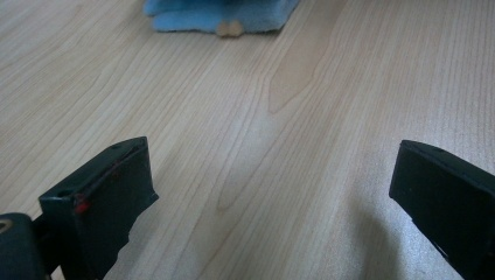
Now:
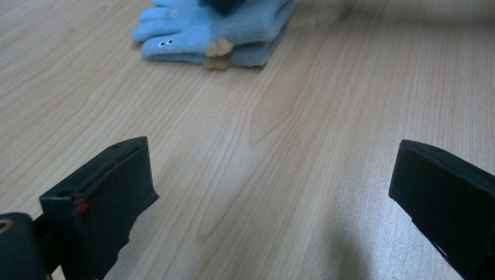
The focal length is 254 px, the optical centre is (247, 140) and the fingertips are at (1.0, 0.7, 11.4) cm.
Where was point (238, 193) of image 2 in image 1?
[259, 163]
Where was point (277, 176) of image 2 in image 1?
[299, 145]
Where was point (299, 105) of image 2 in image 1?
[320, 71]
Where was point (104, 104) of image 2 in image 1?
[116, 78]
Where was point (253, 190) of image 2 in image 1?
[274, 161]
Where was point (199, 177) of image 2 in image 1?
[216, 149]
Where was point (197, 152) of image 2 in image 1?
[214, 122]
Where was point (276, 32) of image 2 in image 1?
out of view
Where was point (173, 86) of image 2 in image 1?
[186, 57]
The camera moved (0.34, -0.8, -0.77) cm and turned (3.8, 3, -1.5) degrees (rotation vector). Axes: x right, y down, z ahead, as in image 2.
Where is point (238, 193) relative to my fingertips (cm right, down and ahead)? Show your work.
In image 1: (259, 163)
Lens distortion: small
With the camera's turn undone = (259, 163) rotated by (-3.8, -3, 1.5) degrees = (245, 180)
Shift in y = 180 - 193 = -13 px
Pixels from centre = 180 - 140 = 40 px
Depth = (focal length × move down - pixels from centre × move ahead) / shift = (254 × (-0.8) - 40 × (-0.77)) / (-13) = (-203.2 - (-30.8)) / (-13) = -172.4 / (-13) = 13.3 cm
Right of the camera = (x - centre x) × depth / focal length = (238 - 247) × 13.3 / 254 = -0.5 cm
Down from the camera = (y - centre y) × depth / focal length = (193 - 140) × 13.3 / 254 = 2.8 cm
Offset = (right, down, depth) - fingertips = (-0.5, 2.8, 13.3) - (1.0, 0.7, 11.4) = (-1.5, 2.1, 1.9) cm
Between the fingers? no
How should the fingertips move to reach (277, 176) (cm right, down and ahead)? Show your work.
In image 1: (299, 145)
Lens distortion: small
With the camera's turn undone = (299, 145) rotated by (-3.8, -3, 1.5) degrees = (285, 163)
Shift in y = 163 - 176 = -13 px
Pixels from centre = 163 - 140 = 23 px
Depth = (focal length × move down - pixels from centre × move ahead) / shift = (254 × (-0.8) - 23 × (-0.77)) / (-13) = (-203.2 - (-17.71)) / (-13) = -185.49 / (-13) = 14.3 cm
Right of the camera = (x - centre x) × depth / focal length = (277 - 247) × 14.3 / 254 = 1.7 cm
Down from the camera = (y - centre y) × depth / focal length = (176 - 140) × 14.3 / 254 = 2.0 cm
Offset = (right, down, depth) - fingertips = (1.7, 2.0, 14.3) - (1.0, 0.7, 11.4) = (0.7, 1.3, 2.9) cm
Between the fingers? no
